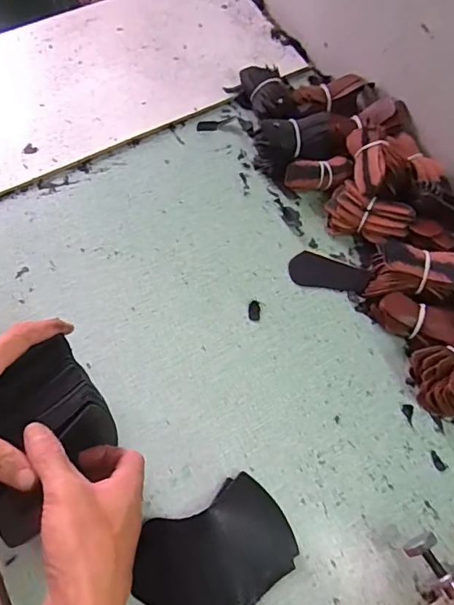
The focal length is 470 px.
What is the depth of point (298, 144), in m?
0.505
